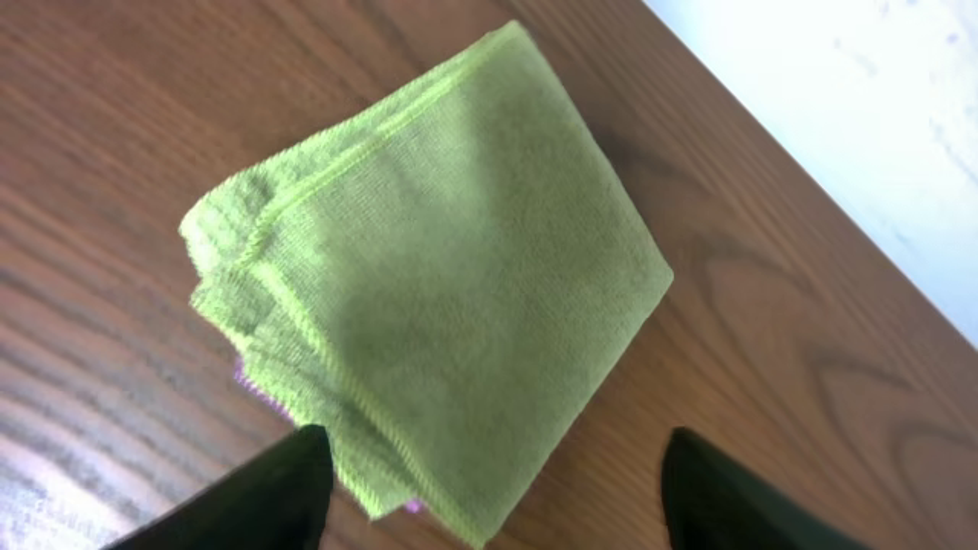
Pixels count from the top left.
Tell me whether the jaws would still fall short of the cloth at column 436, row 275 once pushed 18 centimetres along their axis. no
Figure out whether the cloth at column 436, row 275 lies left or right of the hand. left
